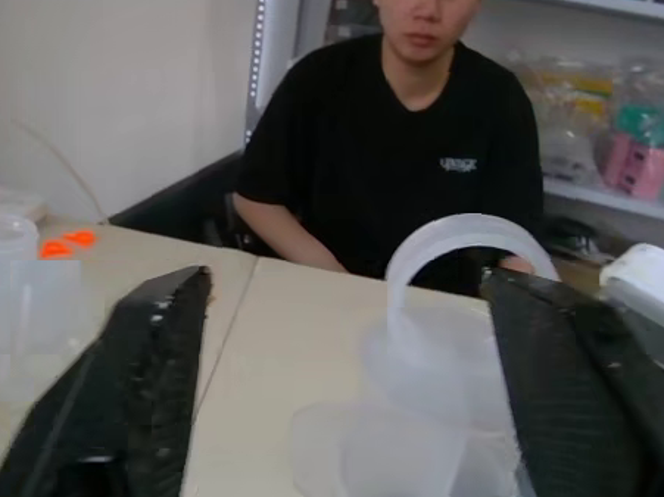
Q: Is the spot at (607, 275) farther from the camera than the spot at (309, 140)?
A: No
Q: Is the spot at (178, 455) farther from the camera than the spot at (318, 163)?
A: No
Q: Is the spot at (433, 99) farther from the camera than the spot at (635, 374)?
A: Yes
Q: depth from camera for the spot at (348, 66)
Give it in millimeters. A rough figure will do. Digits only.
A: 972
